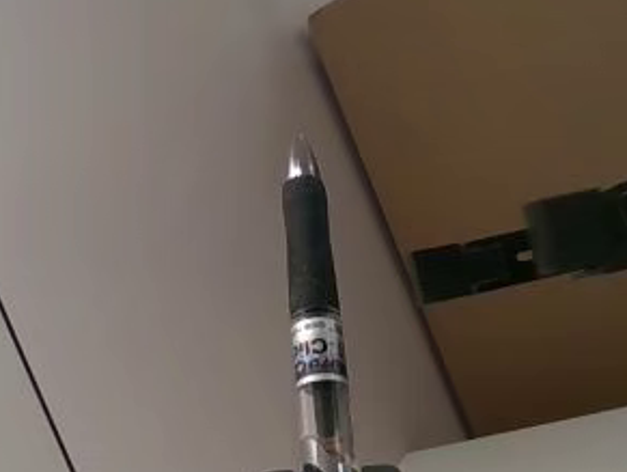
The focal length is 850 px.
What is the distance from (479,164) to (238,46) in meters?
0.306

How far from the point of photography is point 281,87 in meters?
0.974

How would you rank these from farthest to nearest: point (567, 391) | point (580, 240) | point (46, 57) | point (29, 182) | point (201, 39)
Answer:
point (567, 391)
point (201, 39)
point (46, 57)
point (29, 182)
point (580, 240)

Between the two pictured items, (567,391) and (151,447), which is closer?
(151,447)

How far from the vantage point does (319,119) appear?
3.392 ft

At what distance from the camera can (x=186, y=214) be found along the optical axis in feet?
2.474

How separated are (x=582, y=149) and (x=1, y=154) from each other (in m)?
0.606

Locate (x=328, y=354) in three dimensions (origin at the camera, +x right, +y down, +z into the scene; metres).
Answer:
(0.003, 0.025, 0.179)

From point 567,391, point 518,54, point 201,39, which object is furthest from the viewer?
point 567,391

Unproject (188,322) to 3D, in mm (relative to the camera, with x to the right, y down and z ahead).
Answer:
(-105, 72, 713)

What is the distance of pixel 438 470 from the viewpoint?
2.901 ft

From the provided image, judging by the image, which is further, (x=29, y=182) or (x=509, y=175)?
(x=509, y=175)

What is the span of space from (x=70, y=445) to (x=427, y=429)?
1.801ft

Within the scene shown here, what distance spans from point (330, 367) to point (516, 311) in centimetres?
89.3

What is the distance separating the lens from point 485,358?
3.505 ft

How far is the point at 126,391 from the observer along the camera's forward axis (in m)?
0.629

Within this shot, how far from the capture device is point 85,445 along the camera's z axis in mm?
583

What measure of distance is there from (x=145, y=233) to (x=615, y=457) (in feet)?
1.582

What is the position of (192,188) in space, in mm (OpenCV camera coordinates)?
(-110, -44, 774)

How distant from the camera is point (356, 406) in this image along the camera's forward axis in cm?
89.7

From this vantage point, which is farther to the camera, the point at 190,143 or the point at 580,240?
the point at 190,143

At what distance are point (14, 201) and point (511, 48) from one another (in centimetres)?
57.5

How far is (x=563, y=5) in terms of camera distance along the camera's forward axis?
89.5 centimetres
